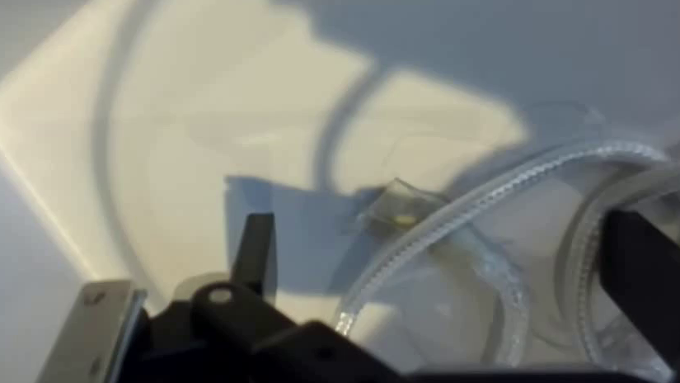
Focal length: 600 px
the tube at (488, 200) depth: 16.5 centimeters.
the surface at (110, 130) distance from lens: 18.3 centimeters.
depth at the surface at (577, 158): 16.1 centimeters.
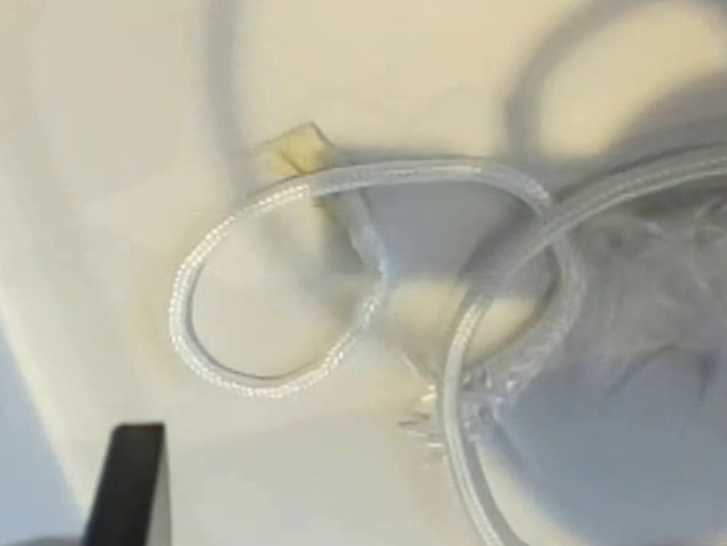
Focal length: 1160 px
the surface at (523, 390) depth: 32.0 centimeters.
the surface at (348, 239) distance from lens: 31.7 centimeters.
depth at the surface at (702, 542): 32.6 centimeters.
